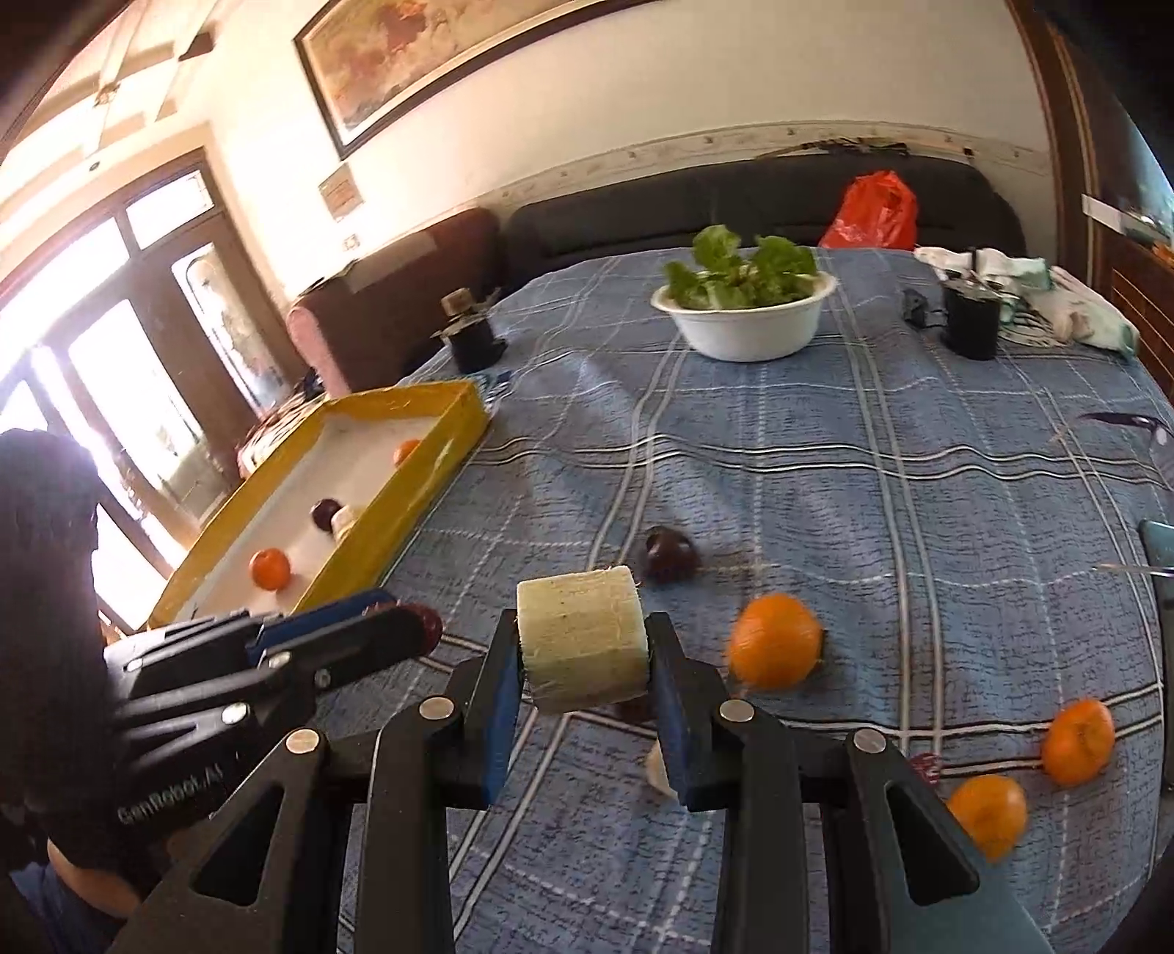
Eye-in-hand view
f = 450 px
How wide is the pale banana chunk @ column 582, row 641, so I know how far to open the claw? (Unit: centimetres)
My estimate is 3.0 cm.

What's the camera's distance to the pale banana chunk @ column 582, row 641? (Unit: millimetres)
The pale banana chunk @ column 582, row 641 sits about 104 mm away.

